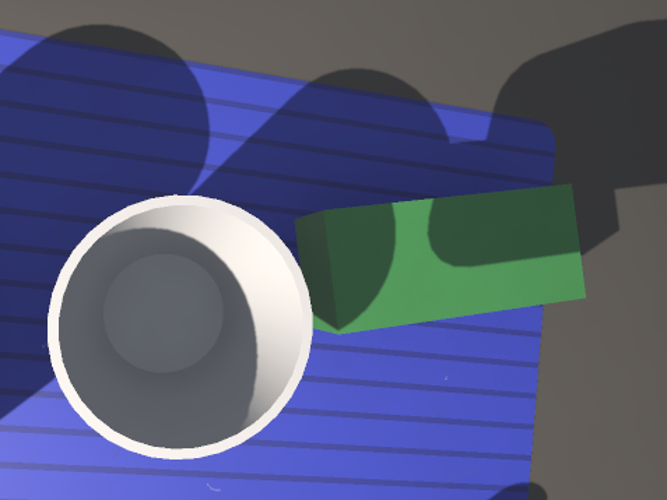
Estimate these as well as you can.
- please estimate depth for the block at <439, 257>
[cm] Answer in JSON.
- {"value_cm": 29.0}
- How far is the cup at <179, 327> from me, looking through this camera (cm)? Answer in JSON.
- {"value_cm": 30.1}
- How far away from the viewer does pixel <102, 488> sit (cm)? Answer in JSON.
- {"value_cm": 29.4}
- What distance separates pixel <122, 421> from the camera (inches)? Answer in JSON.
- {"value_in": 8.8}
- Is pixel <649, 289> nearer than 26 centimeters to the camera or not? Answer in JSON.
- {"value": false}
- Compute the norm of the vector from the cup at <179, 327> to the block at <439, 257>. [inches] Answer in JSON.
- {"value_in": 4.2}
